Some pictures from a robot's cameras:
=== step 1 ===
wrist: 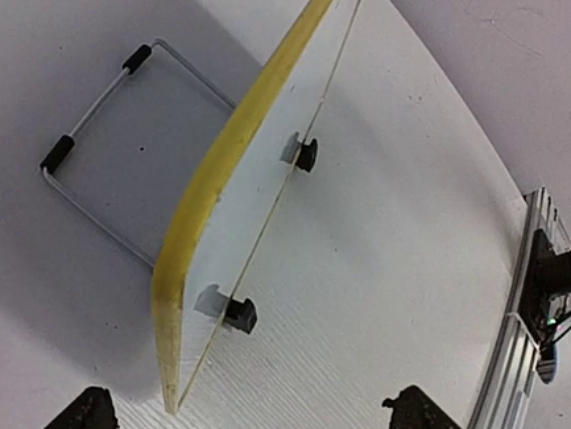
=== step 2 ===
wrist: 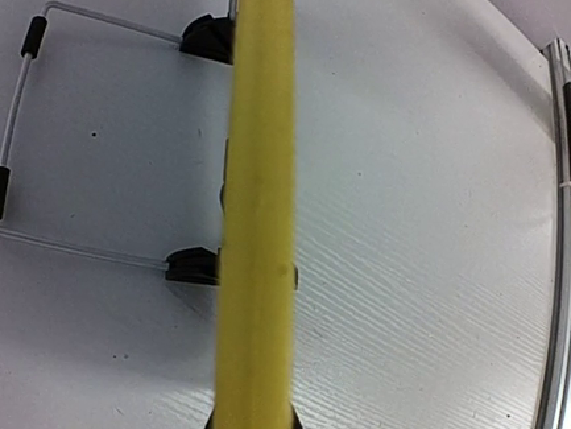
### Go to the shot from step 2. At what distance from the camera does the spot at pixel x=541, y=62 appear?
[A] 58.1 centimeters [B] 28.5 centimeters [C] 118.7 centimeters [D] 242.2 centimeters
[A] 58.1 centimeters

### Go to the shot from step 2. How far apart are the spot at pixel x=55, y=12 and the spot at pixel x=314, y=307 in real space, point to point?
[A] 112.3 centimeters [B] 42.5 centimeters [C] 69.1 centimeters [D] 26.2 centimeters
[D] 26.2 centimeters

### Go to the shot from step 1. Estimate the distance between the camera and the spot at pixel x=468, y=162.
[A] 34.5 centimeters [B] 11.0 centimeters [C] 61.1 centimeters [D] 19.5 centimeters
[C] 61.1 centimeters

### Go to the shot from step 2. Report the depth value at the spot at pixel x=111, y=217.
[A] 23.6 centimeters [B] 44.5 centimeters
[A] 23.6 centimeters

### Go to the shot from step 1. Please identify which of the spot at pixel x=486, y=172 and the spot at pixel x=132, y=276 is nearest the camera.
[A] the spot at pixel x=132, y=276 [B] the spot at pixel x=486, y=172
[A] the spot at pixel x=132, y=276

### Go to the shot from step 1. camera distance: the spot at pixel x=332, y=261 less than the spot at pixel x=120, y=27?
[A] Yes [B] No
[B] No

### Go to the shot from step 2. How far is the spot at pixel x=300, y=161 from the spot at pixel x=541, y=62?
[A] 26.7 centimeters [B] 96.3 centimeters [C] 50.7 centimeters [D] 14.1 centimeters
[C] 50.7 centimeters

